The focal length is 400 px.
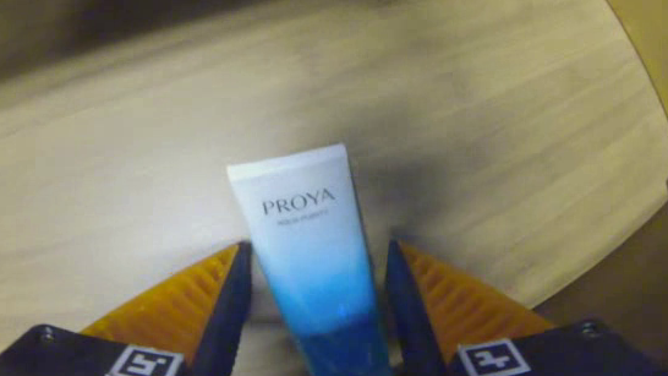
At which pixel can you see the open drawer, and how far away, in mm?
(262,53), 167 mm

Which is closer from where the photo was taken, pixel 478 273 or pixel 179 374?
pixel 179 374

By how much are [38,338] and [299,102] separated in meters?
0.144

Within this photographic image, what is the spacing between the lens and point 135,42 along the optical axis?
0.520 feet

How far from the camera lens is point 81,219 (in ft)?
0.505

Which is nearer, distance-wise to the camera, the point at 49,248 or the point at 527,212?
the point at 49,248

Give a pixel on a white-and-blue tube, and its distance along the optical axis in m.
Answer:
(311, 249), 0.133 m

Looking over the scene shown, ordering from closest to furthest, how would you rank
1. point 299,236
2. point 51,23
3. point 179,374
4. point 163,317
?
1. point 179,374
2. point 163,317
3. point 299,236
4. point 51,23

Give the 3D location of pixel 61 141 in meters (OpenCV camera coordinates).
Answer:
(-0.124, -0.017, 0.153)

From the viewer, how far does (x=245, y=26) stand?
6.54 inches

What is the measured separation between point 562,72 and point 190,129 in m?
0.194

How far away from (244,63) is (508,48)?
0.443 ft

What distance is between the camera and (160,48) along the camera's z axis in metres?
0.160

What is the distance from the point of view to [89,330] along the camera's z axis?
0.091 meters

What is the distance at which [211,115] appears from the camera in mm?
164

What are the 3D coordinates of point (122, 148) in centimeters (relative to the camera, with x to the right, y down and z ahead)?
(-9.2, -1.6, 15.8)

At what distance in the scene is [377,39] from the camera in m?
0.174

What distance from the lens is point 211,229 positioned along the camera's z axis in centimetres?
16.3

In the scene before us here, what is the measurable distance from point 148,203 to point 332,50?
0.113 m
